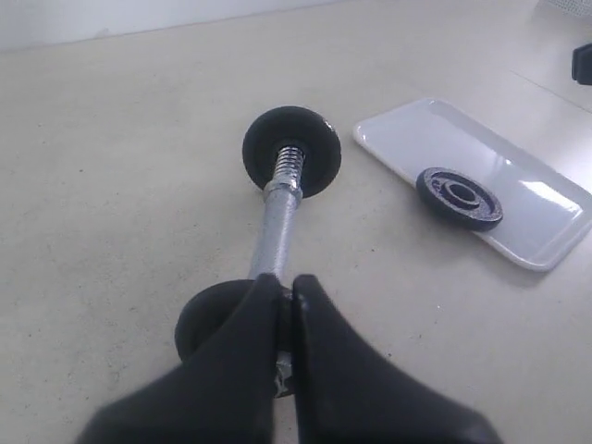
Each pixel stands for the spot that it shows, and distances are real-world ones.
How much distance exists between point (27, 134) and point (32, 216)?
11.2 centimetres

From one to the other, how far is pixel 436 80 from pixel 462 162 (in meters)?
0.197

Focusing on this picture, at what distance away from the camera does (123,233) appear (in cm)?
37.1

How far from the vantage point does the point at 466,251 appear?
1.361ft

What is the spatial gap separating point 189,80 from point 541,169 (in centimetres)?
42.5

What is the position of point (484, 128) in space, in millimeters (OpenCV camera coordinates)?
(238, -91, 574)

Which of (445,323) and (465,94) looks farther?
(465,94)

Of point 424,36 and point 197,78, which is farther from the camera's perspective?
point 424,36

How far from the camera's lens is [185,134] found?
476mm

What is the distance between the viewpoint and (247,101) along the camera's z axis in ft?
1.776

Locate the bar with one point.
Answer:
[278,232]

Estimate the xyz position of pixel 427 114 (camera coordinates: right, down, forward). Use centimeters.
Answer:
(17.0, -11.1, 58.3)

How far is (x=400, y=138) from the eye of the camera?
0.532 meters

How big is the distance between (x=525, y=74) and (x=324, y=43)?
1.059ft

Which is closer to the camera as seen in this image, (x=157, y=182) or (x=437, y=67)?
(x=157, y=182)

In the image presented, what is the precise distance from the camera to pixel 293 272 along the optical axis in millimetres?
369

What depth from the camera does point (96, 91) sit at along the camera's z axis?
506mm

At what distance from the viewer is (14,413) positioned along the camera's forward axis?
265mm
